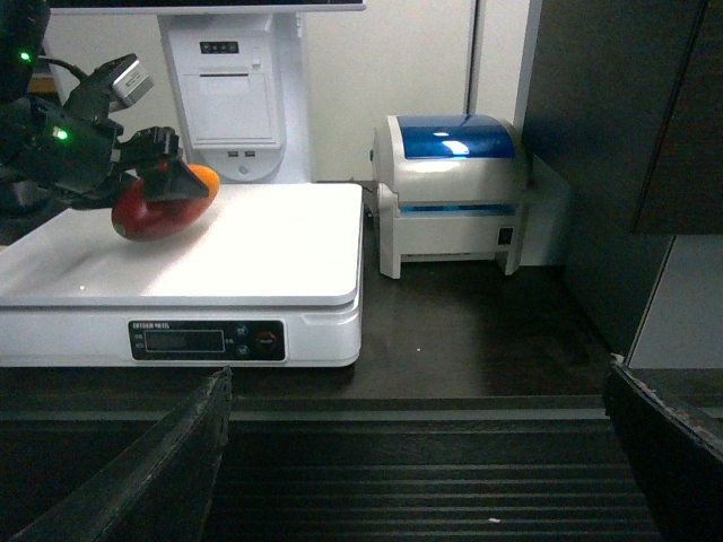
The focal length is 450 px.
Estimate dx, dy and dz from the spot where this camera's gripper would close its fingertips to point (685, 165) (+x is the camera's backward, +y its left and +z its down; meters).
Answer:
(-0.168, -0.178, -0.092)

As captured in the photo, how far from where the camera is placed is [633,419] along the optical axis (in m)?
0.09

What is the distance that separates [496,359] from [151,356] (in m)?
0.31

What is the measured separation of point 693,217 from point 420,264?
34.6 cm

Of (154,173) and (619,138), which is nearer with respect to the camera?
(619,138)

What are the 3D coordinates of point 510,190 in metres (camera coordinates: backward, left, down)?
(-0.514, -0.159, -0.103)

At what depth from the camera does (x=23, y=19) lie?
0.28 m

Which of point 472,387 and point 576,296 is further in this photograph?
point 576,296

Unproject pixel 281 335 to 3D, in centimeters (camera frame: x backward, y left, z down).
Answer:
(-37.9, 7.2, 4.5)

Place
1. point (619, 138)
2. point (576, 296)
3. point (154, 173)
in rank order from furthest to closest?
point (576, 296), point (154, 173), point (619, 138)

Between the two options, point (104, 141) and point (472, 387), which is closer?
point (104, 141)

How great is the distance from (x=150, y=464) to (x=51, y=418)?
416mm

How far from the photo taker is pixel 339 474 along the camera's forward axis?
431 millimetres

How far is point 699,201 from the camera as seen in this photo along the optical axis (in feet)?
0.92

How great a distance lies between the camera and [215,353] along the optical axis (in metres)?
0.38

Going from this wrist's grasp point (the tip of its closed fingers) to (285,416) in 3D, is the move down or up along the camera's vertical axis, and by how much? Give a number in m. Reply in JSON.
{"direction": "down", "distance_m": 0.095}

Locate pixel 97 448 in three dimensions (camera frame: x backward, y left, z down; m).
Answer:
(-0.410, 0.244, 0.151)

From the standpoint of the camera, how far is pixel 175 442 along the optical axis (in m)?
0.08

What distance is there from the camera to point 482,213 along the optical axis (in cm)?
52.6

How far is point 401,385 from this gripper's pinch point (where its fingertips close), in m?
0.31

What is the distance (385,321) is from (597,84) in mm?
289

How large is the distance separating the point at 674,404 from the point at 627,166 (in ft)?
0.85

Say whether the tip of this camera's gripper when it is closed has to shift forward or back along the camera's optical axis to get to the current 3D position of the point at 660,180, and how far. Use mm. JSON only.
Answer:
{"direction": "forward", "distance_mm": 173}

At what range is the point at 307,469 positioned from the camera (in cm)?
42.6

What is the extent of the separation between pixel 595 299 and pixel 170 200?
0.43 metres

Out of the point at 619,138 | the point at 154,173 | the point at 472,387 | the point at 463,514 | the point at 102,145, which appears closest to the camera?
the point at 619,138

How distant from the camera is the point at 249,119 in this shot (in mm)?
604
